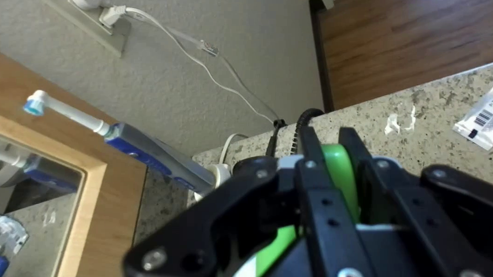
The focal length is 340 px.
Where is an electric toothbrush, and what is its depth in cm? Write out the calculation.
Position in the image: (124, 137)
Edges: (118, 149), (129, 125)
Size in the image = sqrt((129 - 118)^2 + (149 - 125)^2) = 26 px
Physical size: about 2.6 cm
Distance from the camera = focal length * physical size / size in the image = 340 * 2.6 / 26 = 34.0 cm
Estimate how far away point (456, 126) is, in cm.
34.0
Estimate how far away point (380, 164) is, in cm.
12.8
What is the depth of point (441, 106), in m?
0.360
